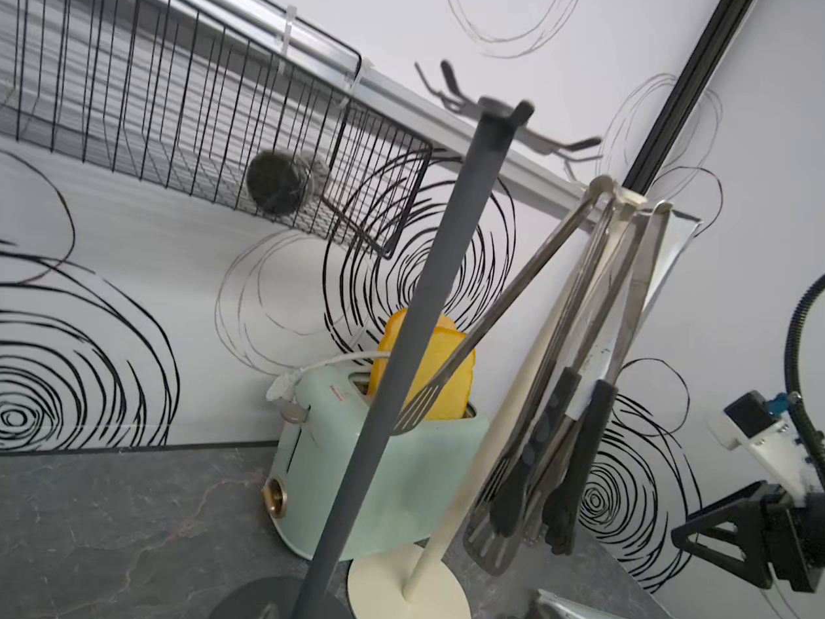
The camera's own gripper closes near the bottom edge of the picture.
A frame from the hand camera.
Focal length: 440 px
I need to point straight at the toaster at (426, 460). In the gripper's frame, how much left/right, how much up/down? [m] 0.029 m right, 0.195 m down.
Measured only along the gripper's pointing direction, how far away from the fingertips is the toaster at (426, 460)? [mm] 301 mm.
